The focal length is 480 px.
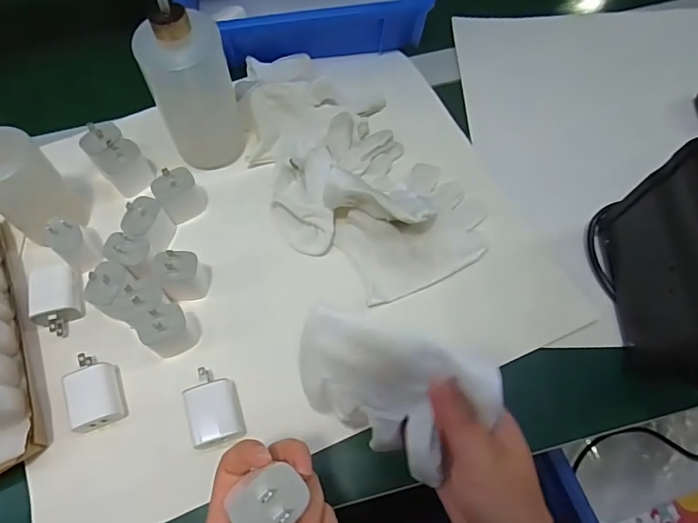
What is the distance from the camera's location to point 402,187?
1.617ft

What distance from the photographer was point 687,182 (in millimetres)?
386

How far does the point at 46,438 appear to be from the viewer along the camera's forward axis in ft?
1.297

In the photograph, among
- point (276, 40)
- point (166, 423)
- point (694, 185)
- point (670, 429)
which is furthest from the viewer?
point (670, 429)

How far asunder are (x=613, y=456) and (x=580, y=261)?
1.502 ft

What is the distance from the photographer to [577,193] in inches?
21.02

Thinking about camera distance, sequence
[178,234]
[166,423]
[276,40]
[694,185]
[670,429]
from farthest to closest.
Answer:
1. [670,429]
2. [276,40]
3. [178,234]
4. [166,423]
5. [694,185]

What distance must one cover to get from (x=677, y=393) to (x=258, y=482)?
0.382 metres

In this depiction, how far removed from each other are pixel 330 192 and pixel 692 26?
47.1 centimetres

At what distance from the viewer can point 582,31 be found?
0.575m

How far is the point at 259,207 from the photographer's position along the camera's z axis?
502 millimetres

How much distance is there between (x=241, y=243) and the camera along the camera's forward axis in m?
0.495

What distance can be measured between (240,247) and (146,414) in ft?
0.600

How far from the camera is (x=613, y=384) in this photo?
0.437m

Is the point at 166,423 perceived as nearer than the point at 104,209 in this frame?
Yes

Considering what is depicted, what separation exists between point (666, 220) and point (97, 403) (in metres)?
0.486

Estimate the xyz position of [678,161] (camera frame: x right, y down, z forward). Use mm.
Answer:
(252, -77, 395)

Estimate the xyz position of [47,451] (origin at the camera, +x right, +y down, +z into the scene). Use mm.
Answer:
(-258, 162, 394)

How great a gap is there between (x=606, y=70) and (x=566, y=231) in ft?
0.744

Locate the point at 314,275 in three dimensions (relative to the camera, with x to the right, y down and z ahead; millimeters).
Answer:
(-36, 15, 483)

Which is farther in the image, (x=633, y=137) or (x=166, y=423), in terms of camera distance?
(x=633, y=137)

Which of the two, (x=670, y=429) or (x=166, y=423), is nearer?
(x=166, y=423)

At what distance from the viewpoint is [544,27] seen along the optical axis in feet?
1.828
